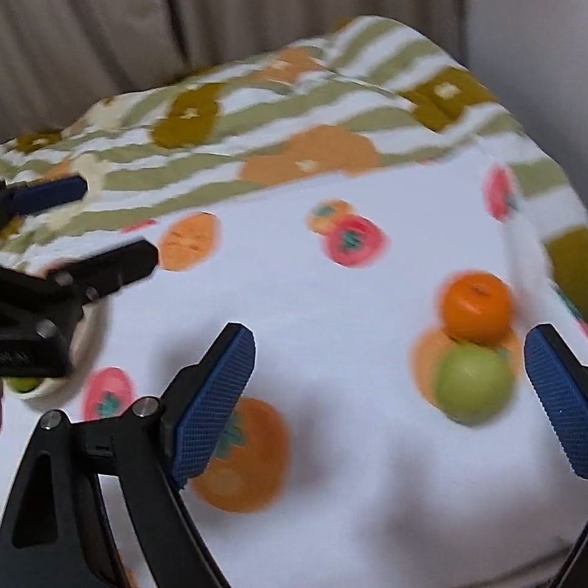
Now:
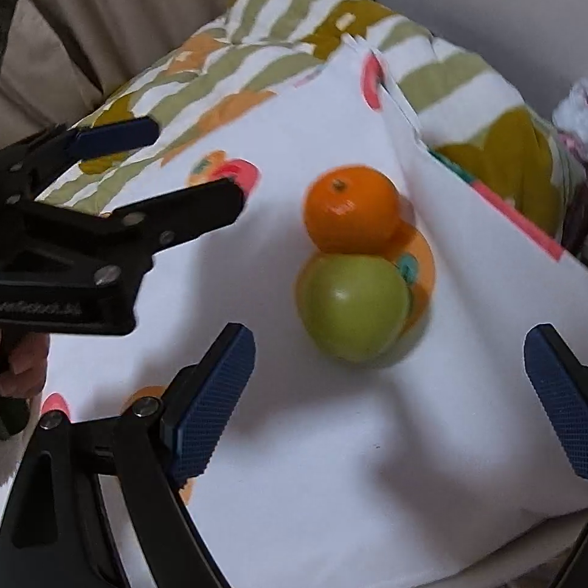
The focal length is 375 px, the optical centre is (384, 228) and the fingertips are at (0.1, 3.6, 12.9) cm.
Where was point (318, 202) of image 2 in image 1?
[458, 297]
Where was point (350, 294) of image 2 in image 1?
[476, 374]
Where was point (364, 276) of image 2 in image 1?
[488, 363]
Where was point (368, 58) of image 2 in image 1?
[497, 168]
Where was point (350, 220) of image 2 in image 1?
[482, 320]
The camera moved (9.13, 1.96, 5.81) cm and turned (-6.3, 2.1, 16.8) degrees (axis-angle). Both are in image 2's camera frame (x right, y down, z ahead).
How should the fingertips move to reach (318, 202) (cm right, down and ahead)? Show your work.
In image 1: (458, 297)
Lens distortion: small
Without the rotation = (458, 297) rotated by (6.3, -2.1, -16.8) degrees = (454, 234)
Shift in x = 454 - 318 = 136 px
Pixels from centre = 454 - 384 = 70 px
Depth = (focal length × move right - pixels from centre × move ahead) / shift = (375 × 9.13 - 70 × 5.81) / 136 = (3423.75 - 406.7) / 136 = 3017.05 / 136 = 22.2 cm
Right of the camera = (x - centre x) × depth / focal length = (318 - 384) × 22.2 / 375 = -3.9 cm
Down from the camera = (y - centre y) × depth / focal length = (202 - 228) × 22.2 / 375 = -1.5 cm
Offset = (right, down, depth) - fingertips = (-3.9, -1.5, 22.2) - (0.1, 3.6, 12.9) = (-4.0, -5.1, 9.3) cm
Between the fingers? no
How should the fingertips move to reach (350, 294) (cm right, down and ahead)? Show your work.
In image 1: (476, 374)
Lens distortion: too large to triangulate
Estimated depth ≈ 17.1 cm
Right of the camera = (x - centre x) × depth / focal length = (350 - 384) × 17.1 / 375 = -1.6 cm
Down from the camera = (y - centre y) × depth / focal length = (294 - 228) × 17.1 / 375 = 3.0 cm
Offset = (right, down, depth) - fingertips = (-1.6, 3.0, 17.1) - (0.1, 3.6, 12.9) = (-1.7, -0.6, 4.2) cm
Between the fingers? no
